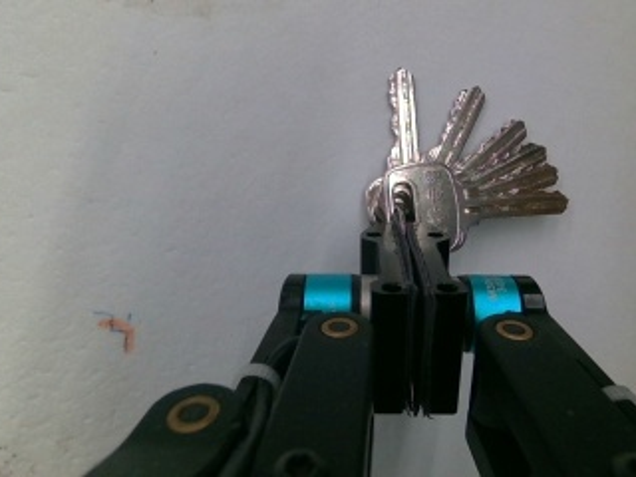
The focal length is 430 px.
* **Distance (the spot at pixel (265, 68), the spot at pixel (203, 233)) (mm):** 51
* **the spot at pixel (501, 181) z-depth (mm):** 120
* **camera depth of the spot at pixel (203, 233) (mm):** 122
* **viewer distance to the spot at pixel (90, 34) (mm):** 128
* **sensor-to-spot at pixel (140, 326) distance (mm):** 120
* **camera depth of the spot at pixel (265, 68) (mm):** 127
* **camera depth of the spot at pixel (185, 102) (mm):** 126
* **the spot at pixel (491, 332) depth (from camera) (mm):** 69
